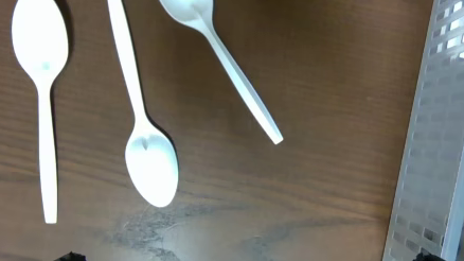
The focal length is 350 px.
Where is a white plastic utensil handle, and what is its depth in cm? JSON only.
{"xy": [46, 127], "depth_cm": 25.3}
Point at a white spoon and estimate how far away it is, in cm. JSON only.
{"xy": [149, 151], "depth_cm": 26.1}
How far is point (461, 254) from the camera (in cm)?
29.5
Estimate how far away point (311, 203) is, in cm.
28.0
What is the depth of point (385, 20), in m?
0.278
